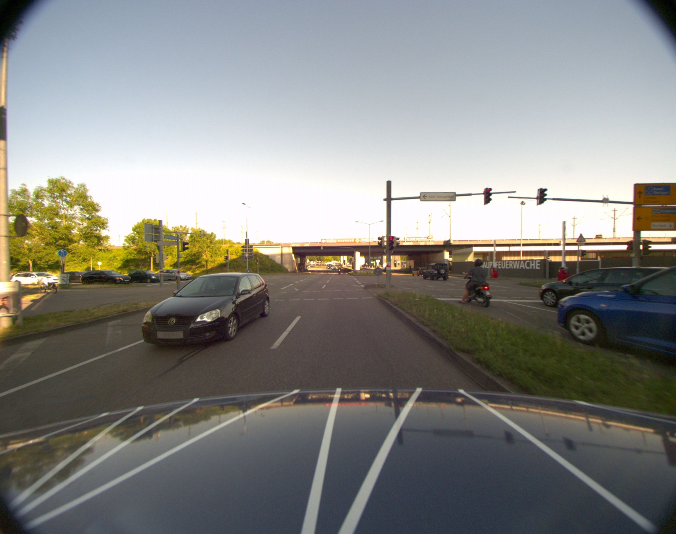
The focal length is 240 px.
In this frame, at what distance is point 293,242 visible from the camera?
188 feet

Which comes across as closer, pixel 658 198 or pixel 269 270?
pixel 658 198

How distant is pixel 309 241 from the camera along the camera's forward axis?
55.6m

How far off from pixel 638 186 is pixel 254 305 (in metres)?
20.6

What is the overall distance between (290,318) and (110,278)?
90.3 feet

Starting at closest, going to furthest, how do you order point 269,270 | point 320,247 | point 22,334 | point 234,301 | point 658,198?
point 234,301 < point 22,334 < point 658,198 < point 269,270 < point 320,247

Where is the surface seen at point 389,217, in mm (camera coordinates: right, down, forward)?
(2769, -2866, 13061)

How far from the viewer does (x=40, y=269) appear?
53.2m

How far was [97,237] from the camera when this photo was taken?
24.2 meters

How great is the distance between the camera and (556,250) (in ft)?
139

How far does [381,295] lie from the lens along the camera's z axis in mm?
12739

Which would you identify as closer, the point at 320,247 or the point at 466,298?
the point at 466,298

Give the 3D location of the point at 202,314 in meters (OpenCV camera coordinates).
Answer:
(-2.74, 0.90, 4.76)

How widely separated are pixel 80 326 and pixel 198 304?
474 cm

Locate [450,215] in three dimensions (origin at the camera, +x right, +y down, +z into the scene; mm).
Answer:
(24054, -11684, 51449)

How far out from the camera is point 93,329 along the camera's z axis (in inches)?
276

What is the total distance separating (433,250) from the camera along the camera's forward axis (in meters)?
56.8

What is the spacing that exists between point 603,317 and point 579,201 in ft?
45.6

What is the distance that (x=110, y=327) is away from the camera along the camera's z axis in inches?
285

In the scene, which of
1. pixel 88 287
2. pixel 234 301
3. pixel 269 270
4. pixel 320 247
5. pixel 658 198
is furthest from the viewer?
pixel 320 247

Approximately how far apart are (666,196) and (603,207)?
3.21m

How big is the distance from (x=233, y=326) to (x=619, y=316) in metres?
6.88

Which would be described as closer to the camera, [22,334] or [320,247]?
[22,334]
